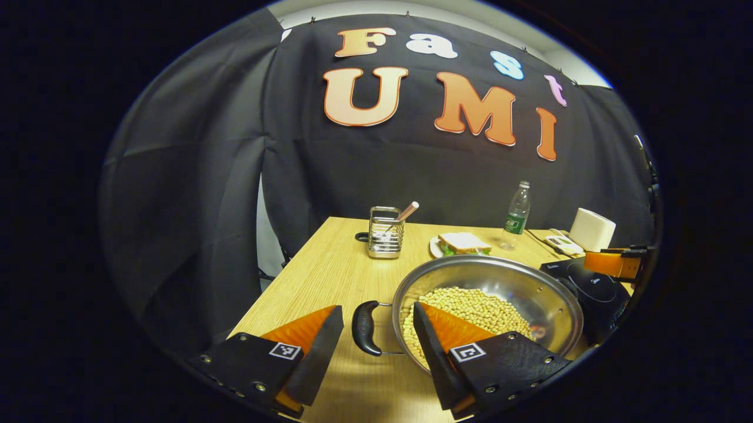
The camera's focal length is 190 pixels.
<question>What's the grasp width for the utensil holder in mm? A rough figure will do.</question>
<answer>71 mm</answer>
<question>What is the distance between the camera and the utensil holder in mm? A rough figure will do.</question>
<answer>384 mm, roughly.</answer>
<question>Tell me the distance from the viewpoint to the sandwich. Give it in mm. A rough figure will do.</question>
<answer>409 mm, roughly.</answer>
